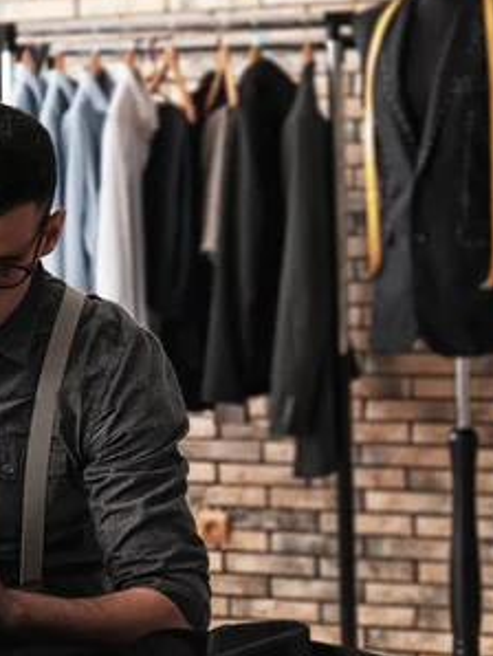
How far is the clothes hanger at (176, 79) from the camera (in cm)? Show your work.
Opposite edges: (167, 45), (193, 123)
True size ≈ 22.5 cm
Size in pixels = √((193 - 167)² + (123 - 45)²) = 82 px
Focal length ≈ 1780 px
Distance = focal length · true size / size in pixels = 1780 · 22.5 / 82 = 488.4 cm
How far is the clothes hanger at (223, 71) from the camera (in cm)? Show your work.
Opposite edges: (225, 42), (225, 106)
True size ≈ 17.5 cm
Size in pixels = 106 - 42 = 64 px
Distance = focal length · true size / size in pixels = 1780 · 17.5 / 64 = 486.7 cm
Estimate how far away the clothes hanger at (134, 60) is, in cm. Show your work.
Opposite edges: (132, 42), (137, 83)
True size ≈ 11.3 cm
Size in pixels = √((137 - 132)² + (83 - 42)²) = 41 px
Distance = focal length · true size / size in pixels = 1780 · 11.3 / 41 = 490.6 cm
